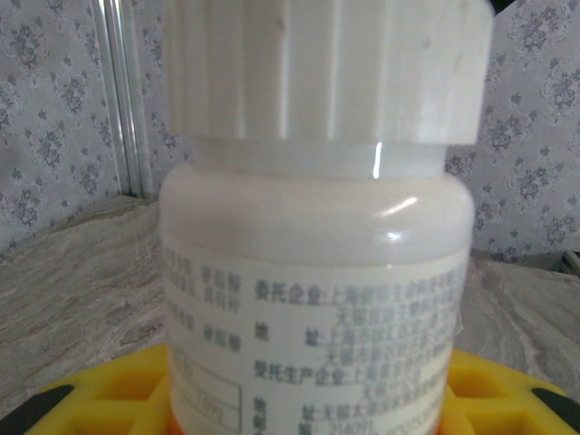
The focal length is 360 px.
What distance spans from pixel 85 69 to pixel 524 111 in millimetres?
632

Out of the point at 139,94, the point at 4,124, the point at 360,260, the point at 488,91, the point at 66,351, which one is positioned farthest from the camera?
the point at 139,94

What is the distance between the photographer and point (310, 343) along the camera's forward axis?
0.156ft

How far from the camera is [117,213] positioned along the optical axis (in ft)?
1.79

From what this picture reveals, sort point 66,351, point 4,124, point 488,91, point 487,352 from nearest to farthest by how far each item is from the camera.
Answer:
point 66,351 → point 487,352 → point 4,124 → point 488,91

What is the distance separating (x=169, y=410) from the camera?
2.43 inches

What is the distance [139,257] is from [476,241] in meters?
0.50

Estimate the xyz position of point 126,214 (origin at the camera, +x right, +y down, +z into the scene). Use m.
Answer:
(-0.258, -0.006, 0.545)

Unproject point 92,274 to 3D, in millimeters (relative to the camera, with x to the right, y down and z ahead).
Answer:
(-232, 65, 406)

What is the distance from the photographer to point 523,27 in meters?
0.44

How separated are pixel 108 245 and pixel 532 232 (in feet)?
2.02

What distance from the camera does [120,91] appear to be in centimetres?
58.0

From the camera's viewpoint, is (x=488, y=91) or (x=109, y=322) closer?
(x=109, y=322)

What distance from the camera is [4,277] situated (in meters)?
0.39

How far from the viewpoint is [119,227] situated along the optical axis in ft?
1.66

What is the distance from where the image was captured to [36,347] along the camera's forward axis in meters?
0.31

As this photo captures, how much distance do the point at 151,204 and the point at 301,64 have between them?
1.917 feet

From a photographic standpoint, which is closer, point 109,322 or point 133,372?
point 133,372

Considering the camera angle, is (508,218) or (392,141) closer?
(392,141)

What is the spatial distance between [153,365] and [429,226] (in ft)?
0.20

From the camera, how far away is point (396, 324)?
0.05m

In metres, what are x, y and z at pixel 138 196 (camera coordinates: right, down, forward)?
(-0.290, -0.041, 0.659)

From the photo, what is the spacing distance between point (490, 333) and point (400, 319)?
382 millimetres
